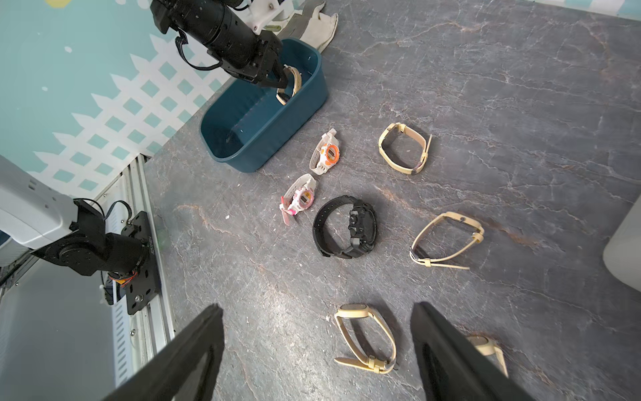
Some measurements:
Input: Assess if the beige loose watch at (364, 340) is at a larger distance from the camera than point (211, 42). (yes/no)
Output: no
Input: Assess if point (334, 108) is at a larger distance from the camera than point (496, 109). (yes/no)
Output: yes
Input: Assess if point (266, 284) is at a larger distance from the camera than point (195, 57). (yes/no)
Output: no
